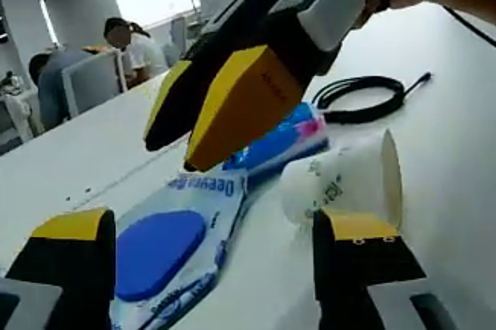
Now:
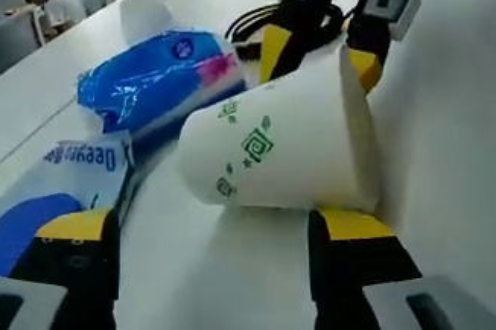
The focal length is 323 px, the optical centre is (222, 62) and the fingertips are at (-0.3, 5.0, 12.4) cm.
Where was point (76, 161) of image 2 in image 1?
[200, 188]
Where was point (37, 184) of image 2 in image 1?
[165, 202]
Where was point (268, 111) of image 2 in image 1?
[340, 170]
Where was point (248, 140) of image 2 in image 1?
[327, 188]
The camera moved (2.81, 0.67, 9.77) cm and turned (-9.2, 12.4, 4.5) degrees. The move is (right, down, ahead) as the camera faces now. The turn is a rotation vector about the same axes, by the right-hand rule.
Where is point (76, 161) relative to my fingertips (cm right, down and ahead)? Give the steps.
Match in image 1: (200, 188)
Lens distortion: too large to triangulate
Estimated depth ≈ 21.9 cm
Right of the camera ≈ -11.1 cm
Down from the camera ≈ 7.6 cm
From the fingertips = (right, down, depth) - fingertips = (-11.1, 7.6, 21.9) - (-0.3, 5.0, 12.4) = (-10.8, 2.6, 9.5) cm
Between the fingers? no
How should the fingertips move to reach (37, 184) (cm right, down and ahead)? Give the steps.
Match in image 1: (165, 202)
Lens distortion: too large to triangulate
Estimated depth ≈ 21.1 cm
Right of the camera ≈ -14.7 cm
Down from the camera ≈ 9.7 cm
From the fingertips = (right, down, depth) - fingertips = (-14.7, 9.7, 21.1) - (-0.3, 5.0, 12.4) = (-14.4, 4.7, 8.7) cm
Between the fingers? no
